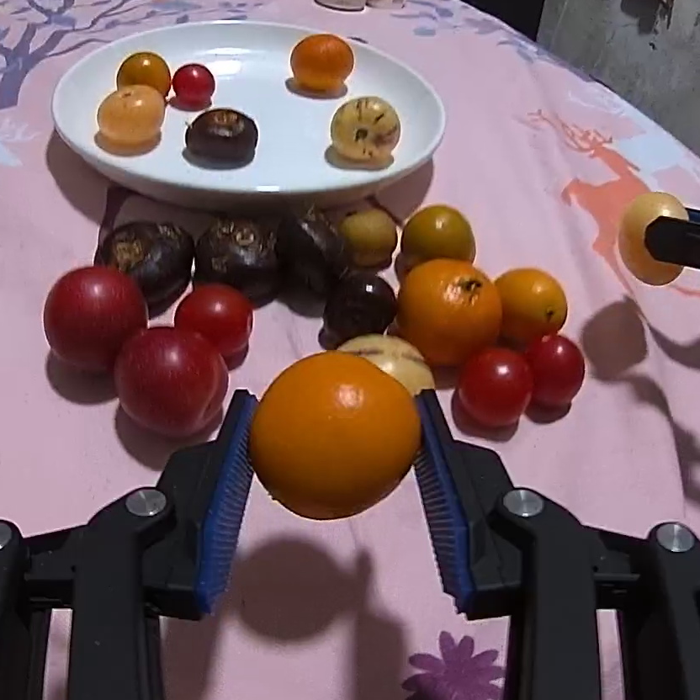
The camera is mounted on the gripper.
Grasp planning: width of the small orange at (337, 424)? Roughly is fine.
About 33 mm.

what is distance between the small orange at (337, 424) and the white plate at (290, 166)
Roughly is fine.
About 229 mm.

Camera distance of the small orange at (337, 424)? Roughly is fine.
About 96 mm.

